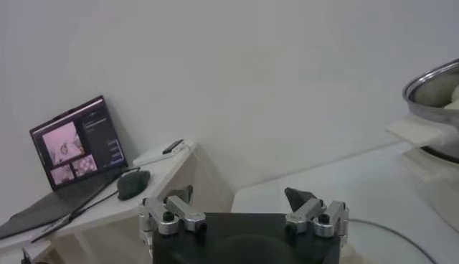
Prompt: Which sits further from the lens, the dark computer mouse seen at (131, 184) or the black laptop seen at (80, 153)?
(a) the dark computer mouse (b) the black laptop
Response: b

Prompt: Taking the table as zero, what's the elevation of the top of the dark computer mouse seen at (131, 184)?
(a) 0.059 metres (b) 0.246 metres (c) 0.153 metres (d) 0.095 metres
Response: b

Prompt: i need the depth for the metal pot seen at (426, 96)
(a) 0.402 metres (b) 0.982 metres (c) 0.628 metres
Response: a

